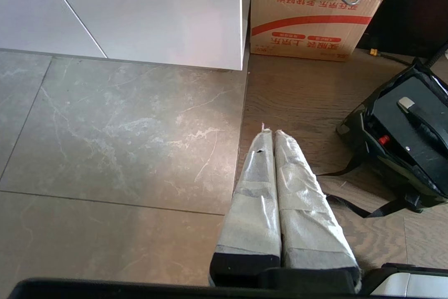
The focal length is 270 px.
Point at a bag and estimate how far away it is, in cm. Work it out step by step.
Position in the image: (354, 124)
Opposite edges: (369, 95), (440, 204)
Size in pixels = sqrt((440 - 369)^2 + (204 - 95)^2) = 130 px
Actual size ≈ 27.8 cm
Depth = focal length * actual size / size in pixels = 270 * 27.8 / 130 = 57.7 cm
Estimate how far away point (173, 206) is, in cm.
66.4
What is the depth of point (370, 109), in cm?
60.3
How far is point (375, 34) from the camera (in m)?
0.774
